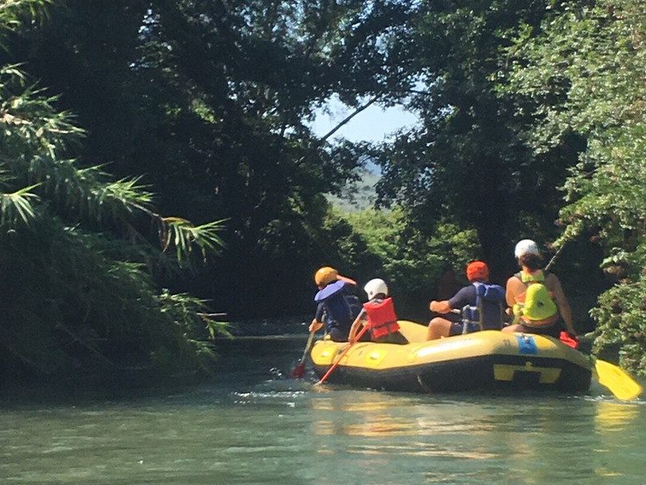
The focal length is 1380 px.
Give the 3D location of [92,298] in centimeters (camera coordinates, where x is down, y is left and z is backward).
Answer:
(52, 214, -1275)

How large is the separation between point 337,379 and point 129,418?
330 cm

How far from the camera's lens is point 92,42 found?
1872 cm

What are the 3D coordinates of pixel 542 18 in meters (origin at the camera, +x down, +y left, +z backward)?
(-3.85, -3.77, -23.81)

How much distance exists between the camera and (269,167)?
2535 centimetres

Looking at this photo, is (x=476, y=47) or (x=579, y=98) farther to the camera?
(x=476, y=47)

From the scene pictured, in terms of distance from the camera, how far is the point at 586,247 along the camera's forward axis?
85.5ft

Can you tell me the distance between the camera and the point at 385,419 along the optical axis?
396 inches

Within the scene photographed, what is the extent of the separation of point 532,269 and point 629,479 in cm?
492

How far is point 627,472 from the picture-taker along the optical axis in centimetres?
735

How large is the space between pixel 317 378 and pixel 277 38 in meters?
15.8

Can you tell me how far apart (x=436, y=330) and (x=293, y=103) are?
13.3 m

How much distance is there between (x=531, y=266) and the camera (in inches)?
470

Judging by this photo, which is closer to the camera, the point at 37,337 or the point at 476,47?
the point at 37,337

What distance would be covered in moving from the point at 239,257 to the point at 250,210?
3.92 ft

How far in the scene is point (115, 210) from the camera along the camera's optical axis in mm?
12285

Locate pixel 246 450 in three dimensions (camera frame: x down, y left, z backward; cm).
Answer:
(125, 46, -832)

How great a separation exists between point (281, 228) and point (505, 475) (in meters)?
21.6

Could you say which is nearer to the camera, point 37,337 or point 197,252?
point 37,337

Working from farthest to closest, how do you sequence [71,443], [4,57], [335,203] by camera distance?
[335,203]
[4,57]
[71,443]

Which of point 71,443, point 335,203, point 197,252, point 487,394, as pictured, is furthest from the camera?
point 335,203

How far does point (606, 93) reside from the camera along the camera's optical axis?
665 inches

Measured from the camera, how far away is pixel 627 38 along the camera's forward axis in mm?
16972
